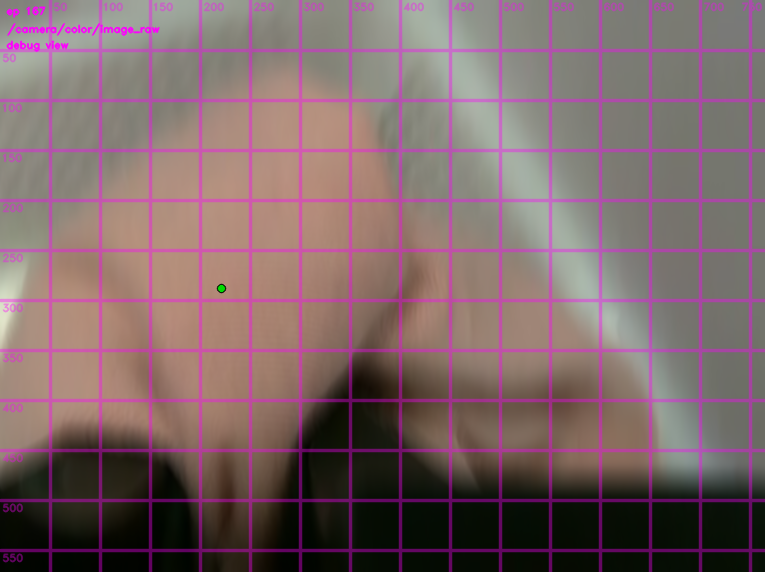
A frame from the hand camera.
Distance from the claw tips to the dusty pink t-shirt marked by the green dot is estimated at 0.054 m.
